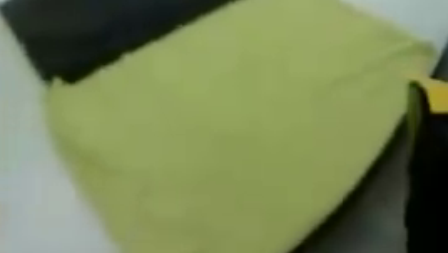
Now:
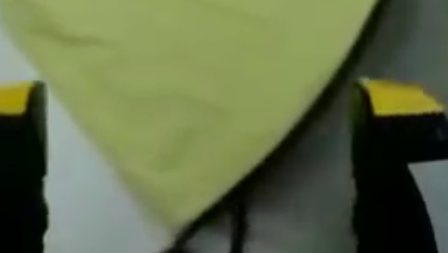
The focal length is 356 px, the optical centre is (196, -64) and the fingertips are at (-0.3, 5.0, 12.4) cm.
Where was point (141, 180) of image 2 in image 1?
out of view
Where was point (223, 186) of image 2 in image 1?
out of view
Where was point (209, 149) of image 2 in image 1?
out of view
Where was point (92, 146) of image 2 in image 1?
out of view
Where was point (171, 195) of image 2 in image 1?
out of view
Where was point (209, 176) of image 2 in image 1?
out of view
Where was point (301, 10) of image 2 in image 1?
[321, 139]
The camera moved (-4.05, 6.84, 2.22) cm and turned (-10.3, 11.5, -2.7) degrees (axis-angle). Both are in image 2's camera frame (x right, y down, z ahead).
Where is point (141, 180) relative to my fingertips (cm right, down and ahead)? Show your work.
In image 1: out of view, so can't triangulate
Estimated depth ≈ 15.7 cm
Right of the camera ≈ -2.9 cm
Down from the camera ≈ 13.0 cm
Offset = (right, down, depth) − fingertips = (-2.9, 13.0, 15.7) − (-0.3, 5.0, 12.4) = (-2.6, 8.0, 3.3) cm
Between the fingers? no
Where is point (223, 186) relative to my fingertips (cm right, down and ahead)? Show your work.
In image 1: out of view, so can't triangulate
Estimated depth ≈ 16.1 cm
Right of the camera ≈ 1.5 cm
Down from the camera ≈ 13.8 cm
Offset = (right, down, depth) − fingertips = (1.5, 13.8, 16.1) − (-0.3, 5.0, 12.4) = (1.8, 8.8, 3.7) cm
Between the fingers? no
